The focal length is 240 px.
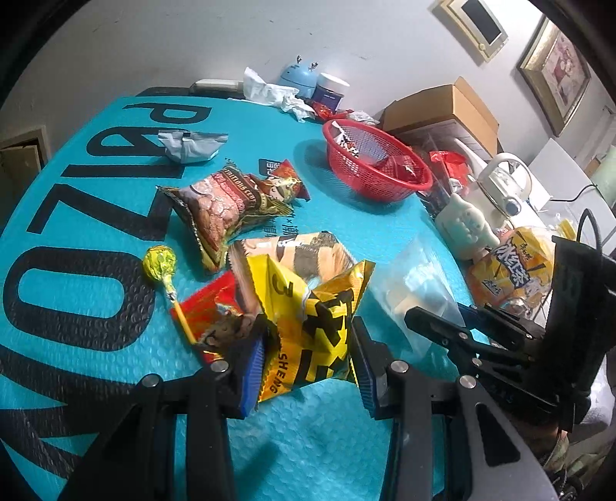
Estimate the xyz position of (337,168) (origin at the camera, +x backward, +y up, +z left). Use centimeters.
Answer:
(-29.5, 12.2, -4.1)

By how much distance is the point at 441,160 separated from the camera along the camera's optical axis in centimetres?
40.1

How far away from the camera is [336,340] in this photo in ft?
0.291

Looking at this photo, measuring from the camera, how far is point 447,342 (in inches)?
5.34

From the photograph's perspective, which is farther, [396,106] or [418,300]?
[396,106]

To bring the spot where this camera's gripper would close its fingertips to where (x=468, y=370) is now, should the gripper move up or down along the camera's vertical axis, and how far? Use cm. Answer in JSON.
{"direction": "down", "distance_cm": 2.9}

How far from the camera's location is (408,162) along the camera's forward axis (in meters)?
0.279

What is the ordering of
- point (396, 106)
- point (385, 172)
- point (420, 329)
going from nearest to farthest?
point (420, 329), point (385, 172), point (396, 106)

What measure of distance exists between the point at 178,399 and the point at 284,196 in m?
0.196

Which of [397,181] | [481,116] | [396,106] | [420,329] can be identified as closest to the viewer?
[420,329]

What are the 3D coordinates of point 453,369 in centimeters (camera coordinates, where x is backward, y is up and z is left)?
(-19.8, -11.7, -15.7)

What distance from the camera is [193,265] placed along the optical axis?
0.170m

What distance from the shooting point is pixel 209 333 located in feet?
0.418

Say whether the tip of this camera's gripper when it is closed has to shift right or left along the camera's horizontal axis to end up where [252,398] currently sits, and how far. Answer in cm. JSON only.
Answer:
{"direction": "left", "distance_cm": 1.9}

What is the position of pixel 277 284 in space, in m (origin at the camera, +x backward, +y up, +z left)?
(-0.089, -0.009, 0.011)

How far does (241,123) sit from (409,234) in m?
0.310

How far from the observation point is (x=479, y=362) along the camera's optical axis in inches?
3.95

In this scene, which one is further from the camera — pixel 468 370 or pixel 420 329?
pixel 420 329

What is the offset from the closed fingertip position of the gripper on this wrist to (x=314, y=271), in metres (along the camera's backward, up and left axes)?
(-0.053, 0.026, -0.006)

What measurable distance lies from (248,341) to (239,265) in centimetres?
8.4

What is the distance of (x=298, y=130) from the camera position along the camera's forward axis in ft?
1.230

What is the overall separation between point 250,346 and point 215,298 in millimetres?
77

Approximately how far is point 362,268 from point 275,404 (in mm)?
105

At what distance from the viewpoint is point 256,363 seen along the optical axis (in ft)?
0.282

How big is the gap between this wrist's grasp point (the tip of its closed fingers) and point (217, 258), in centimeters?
7.6

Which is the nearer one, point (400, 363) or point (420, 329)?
point (400, 363)

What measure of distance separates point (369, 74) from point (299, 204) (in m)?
0.473
